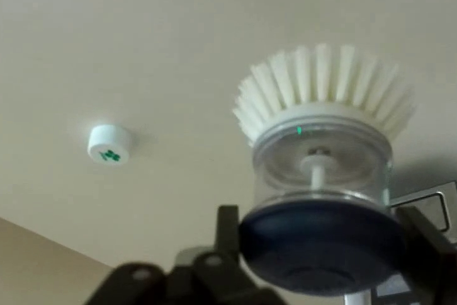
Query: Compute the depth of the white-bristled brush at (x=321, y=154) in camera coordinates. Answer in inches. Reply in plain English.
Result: From the lens, the white-bristled brush at (x=321, y=154) is about 6.4 inches away.
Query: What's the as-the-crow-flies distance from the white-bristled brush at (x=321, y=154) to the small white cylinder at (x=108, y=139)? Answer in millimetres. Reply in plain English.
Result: The actual distance between the white-bristled brush at (x=321, y=154) and the small white cylinder at (x=108, y=139) is close to 196 millimetres.
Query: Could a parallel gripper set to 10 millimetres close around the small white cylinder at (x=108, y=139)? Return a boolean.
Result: false
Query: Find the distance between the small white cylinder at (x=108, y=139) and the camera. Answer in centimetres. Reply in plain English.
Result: The distance between the lens and the small white cylinder at (x=108, y=139) is 31.8 centimetres.
